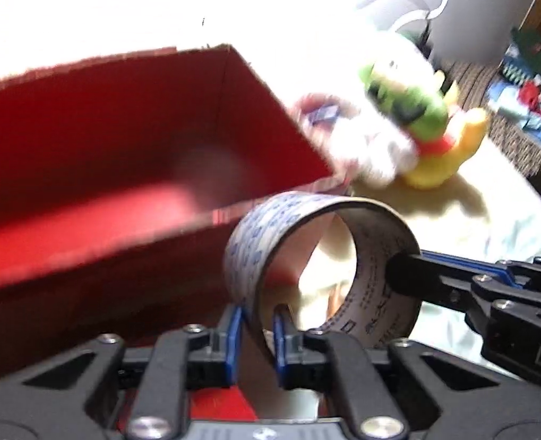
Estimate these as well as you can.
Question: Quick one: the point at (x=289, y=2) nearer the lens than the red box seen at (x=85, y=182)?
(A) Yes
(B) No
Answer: (B) No

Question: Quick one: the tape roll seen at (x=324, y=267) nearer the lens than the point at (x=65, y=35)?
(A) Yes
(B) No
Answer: (A) Yes

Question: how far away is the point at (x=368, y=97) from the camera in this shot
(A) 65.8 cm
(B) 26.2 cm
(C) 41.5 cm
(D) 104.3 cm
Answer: (C) 41.5 cm

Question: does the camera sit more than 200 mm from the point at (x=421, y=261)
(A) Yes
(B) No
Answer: (B) No

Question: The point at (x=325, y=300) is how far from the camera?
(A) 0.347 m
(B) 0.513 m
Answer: (A) 0.347 m

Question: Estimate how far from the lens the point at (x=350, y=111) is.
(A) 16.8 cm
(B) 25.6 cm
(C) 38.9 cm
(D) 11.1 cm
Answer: (C) 38.9 cm

